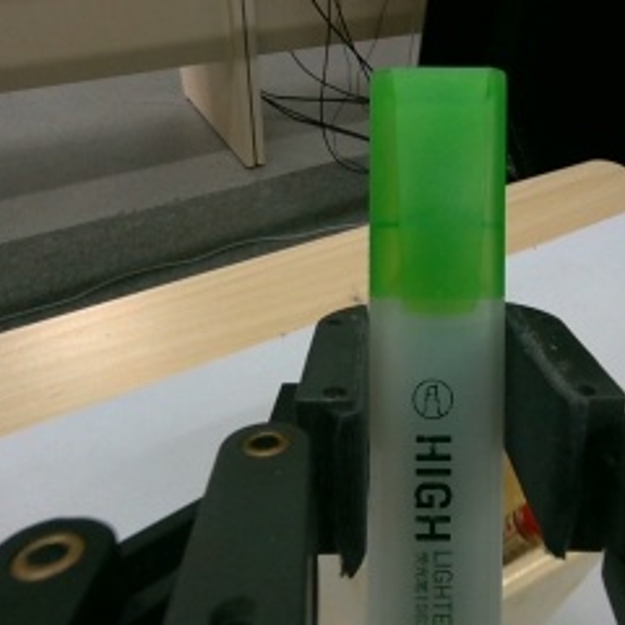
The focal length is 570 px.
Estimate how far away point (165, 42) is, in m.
1.381
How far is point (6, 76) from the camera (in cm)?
124.2
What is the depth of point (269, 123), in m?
1.935
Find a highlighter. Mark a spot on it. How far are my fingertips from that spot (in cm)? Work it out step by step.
Where the fingertips would meet: at (435, 350), depth ≈ 11.4 cm
Highlighter: at (438, 105), depth ≈ 8.5 cm
Forward = object depth - fingertip depth = 8.5 - 11.4 = -2.9 cm
Right of the fingertips ≈ -0.2 cm
Down from the fingertips ≈ -3.9 cm
Distance = √(forward² + right² + down²) = √((-2.9)² + (-0.2)² + (-3.9)²) = 4.9 cm
